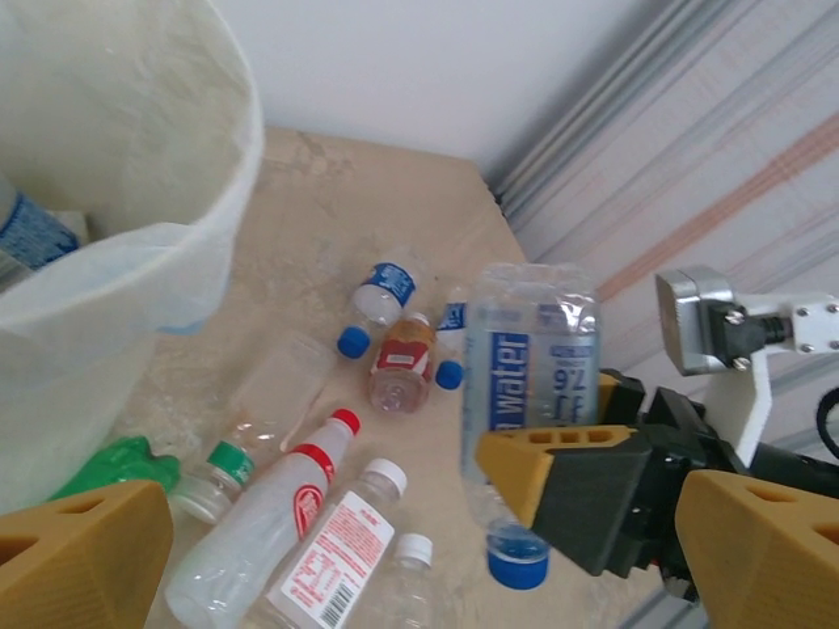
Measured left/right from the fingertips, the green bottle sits 20 centimetres left.
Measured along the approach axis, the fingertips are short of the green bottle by 20 centimetres.
